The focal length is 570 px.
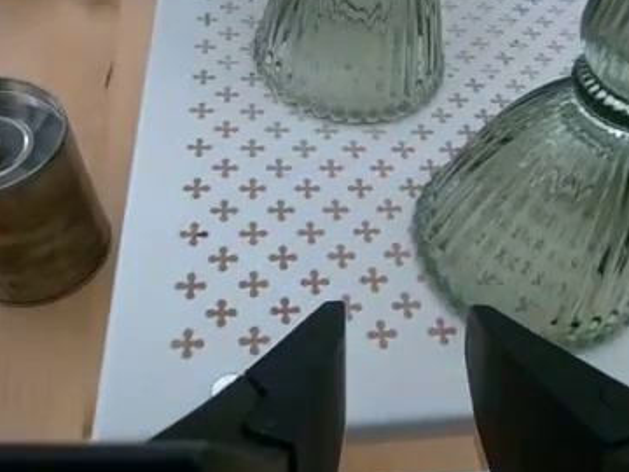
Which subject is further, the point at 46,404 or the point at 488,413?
the point at 46,404

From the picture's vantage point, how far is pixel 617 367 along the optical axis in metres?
0.14

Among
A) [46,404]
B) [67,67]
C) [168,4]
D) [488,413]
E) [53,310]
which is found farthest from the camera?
[67,67]

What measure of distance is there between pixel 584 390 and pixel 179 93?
158 millimetres

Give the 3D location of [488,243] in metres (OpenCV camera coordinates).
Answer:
(0.046, 0.002, 0.145)

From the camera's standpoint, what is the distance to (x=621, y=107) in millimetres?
117

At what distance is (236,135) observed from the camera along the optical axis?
180mm

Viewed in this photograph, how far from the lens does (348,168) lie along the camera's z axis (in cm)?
17.5

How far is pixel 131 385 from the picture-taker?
134mm

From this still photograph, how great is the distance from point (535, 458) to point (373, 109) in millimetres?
135

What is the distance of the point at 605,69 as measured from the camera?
4.47 inches

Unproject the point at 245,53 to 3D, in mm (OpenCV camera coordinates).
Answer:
(-24, -64, 202)

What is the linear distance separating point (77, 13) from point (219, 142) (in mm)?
345

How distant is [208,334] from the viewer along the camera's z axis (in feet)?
0.47

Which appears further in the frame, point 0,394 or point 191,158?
point 0,394

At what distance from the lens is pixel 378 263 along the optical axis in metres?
0.16

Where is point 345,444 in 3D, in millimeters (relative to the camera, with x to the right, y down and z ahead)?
(7, 50, 136)

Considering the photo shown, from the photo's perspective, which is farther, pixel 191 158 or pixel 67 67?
pixel 67 67

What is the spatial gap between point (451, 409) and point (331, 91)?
10.7 centimetres

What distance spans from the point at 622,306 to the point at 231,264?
104mm

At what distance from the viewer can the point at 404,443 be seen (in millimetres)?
138

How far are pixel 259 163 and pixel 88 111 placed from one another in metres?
0.27

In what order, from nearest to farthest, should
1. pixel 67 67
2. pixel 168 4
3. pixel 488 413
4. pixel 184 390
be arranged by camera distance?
1. pixel 488 413
2. pixel 184 390
3. pixel 168 4
4. pixel 67 67
